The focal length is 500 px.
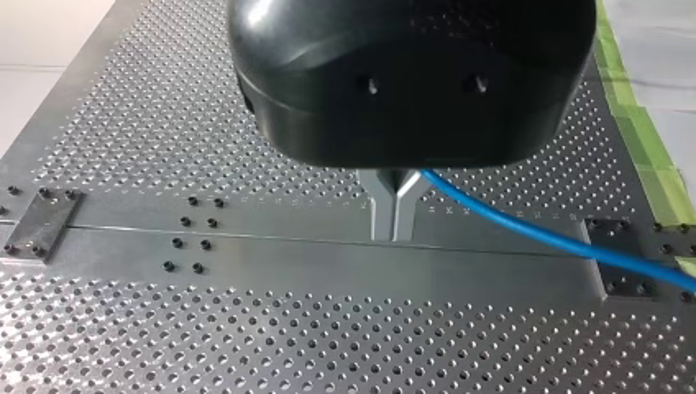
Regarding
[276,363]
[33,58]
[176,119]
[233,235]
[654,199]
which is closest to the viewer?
[276,363]

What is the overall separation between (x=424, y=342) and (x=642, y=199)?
32.9cm

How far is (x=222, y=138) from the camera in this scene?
64.8cm

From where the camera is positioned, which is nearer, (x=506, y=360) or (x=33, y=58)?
(x=506, y=360)

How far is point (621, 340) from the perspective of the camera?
475 mm

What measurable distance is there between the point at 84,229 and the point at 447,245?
400mm

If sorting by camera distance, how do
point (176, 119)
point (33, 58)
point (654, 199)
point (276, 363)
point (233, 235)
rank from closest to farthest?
point (276, 363)
point (233, 235)
point (654, 199)
point (176, 119)
point (33, 58)

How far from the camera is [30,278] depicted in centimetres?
51.1

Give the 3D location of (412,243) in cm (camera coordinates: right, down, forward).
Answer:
(6.5, 3.4, 54.5)

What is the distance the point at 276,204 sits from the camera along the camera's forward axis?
0.578 m

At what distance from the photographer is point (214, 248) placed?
0.537m

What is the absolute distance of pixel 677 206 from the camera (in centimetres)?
58.5

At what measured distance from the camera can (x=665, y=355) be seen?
0.467 meters

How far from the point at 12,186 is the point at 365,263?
1.394ft

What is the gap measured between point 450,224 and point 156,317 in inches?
12.69

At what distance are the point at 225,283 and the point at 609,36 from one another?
721 millimetres

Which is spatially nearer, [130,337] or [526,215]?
[130,337]

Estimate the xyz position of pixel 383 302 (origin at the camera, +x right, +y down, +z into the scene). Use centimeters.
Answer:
(3.0, 9.0, 49.8)

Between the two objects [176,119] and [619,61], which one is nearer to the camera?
[176,119]

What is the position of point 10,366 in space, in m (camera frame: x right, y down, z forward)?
(-0.311, 0.140, 0.451)

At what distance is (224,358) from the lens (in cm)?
46.4

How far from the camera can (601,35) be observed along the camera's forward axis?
0.815 metres

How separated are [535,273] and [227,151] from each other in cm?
39.3
